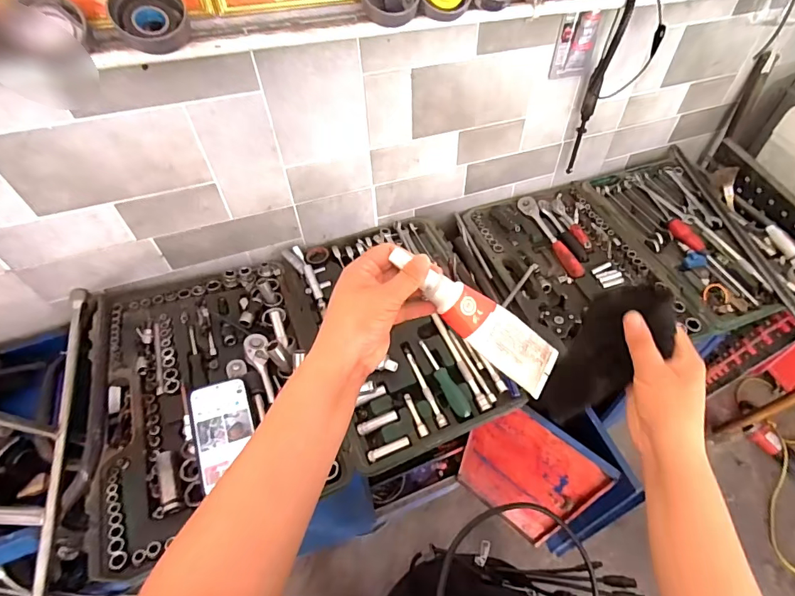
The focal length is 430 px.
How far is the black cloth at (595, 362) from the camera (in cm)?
43.6
